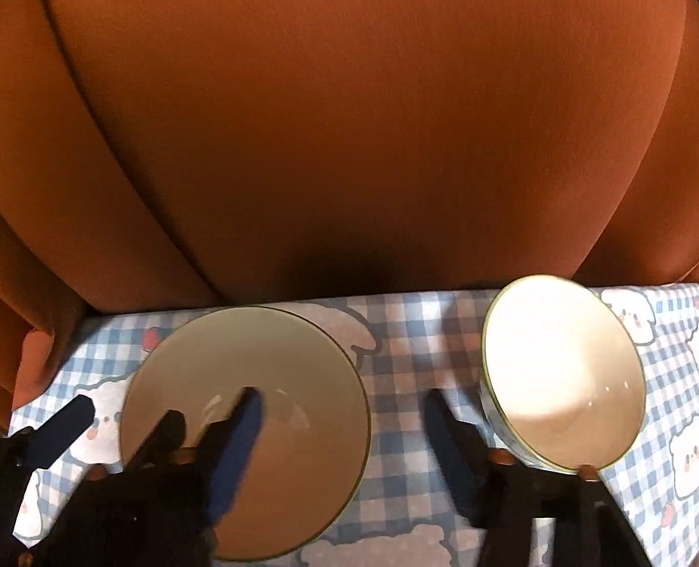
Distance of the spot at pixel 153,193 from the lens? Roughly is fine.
About 15 centimeters
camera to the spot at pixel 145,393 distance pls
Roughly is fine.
About 13 centimeters
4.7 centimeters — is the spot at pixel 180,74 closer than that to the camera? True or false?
False
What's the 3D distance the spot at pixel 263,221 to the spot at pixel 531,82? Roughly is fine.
About 17 centimeters
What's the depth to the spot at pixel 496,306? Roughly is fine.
About 16 centimeters
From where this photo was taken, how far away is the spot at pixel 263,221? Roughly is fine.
About 19 centimeters
